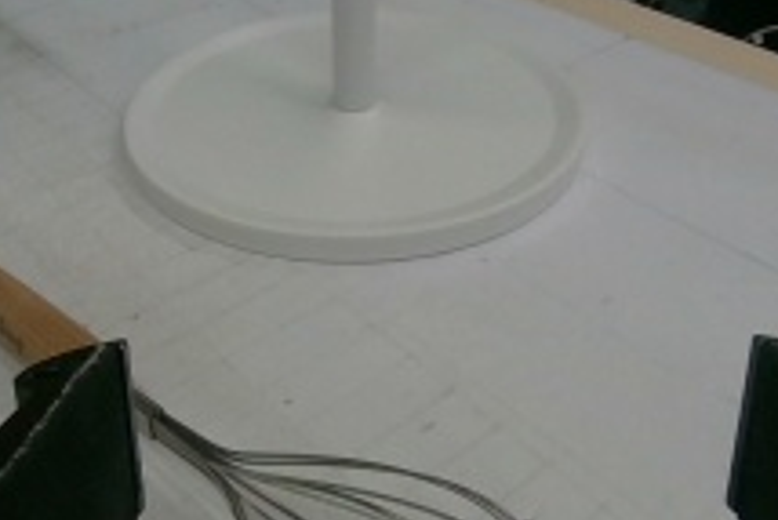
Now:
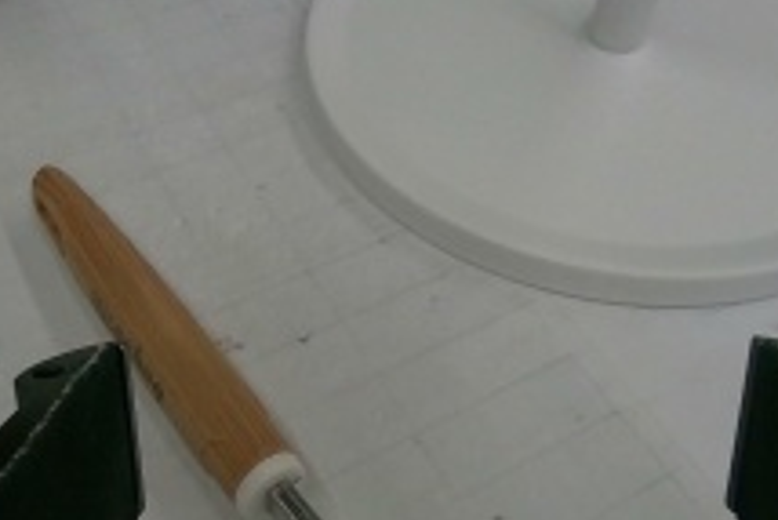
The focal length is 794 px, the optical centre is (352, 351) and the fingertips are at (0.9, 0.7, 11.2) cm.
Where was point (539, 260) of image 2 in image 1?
[306, 238]
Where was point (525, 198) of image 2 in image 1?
[294, 203]
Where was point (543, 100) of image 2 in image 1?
[304, 146]
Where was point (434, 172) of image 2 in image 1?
[225, 197]
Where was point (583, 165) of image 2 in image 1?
[336, 179]
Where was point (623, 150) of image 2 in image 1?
[364, 168]
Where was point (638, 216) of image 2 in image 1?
[376, 203]
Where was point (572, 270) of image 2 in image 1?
[331, 242]
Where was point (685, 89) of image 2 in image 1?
[406, 128]
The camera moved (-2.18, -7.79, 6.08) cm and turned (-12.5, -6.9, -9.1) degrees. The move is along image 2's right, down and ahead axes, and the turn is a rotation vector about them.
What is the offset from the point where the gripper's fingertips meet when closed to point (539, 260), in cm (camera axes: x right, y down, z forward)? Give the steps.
Match in image 1: (306, 238)
Lens distortion: small
With the camera's turn undone = (306, 238) rotated by (12.5, 6.9, 9.1) degrees = (436, 54)
Shift in y = 54 - 260 = -206 px
Pixels from centre = 54 - 351 = -297 px
Depth = (focal length × move down - pixels from centre × move ahead) / shift = (794 × (-7.79) - (-297) × 6.08) / (-206) = (-6185.26 - (-1805.76)) / (-206) = -4379.5 / (-206) = 21.3 cm
Right of the camera = (x - centre x) × depth / focal length = (539 - 352) × 21.3 / 794 = 5.0 cm
Down from the camera = (y - centre y) × depth / focal length = (260 - 351) × 21.3 / 794 = -2.4 cm
Offset = (right, down, depth) - fingertips = (5.0, -2.4, 21.3) - (0.9, 0.7, 11.2) = (4.1, -3.1, 10.1) cm
Would closing now pinch that exact spot? no
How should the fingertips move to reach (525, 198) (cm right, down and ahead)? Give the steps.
Match in image 1: (294, 203)
Lens distortion: small
With the camera's turn undone = (294, 203) rotated by (12.5, 6.9, 9.1) degrees = (429, 13)
Shift in y = 13 - 198 = -185 px
Pixels from centre = 13 - 351 = -338 px
Depth = (focal length × move down - pixels from centre × move ahead) / shift = (794 × (-7.79) - (-338) × 6.08) / (-185) = (-6185.26 - (-2055.04)) / (-185) = -4130.22 / (-185) = 22.3 cm
Right of the camera = (x - centre x) × depth / focal length = (525 - 352) × 22.3 / 794 = 4.9 cm
Down from the camera = (y - centre y) × depth / focal length = (198 - 351) × 22.3 / 794 = -4.3 cm
Offset = (right, down, depth) - fingertips = (4.9, -4.3, 22.3) - (0.9, 0.7, 11.2) = (4.0, -5.0, 11.1) cm
Would closing now pinch that exact spot? no
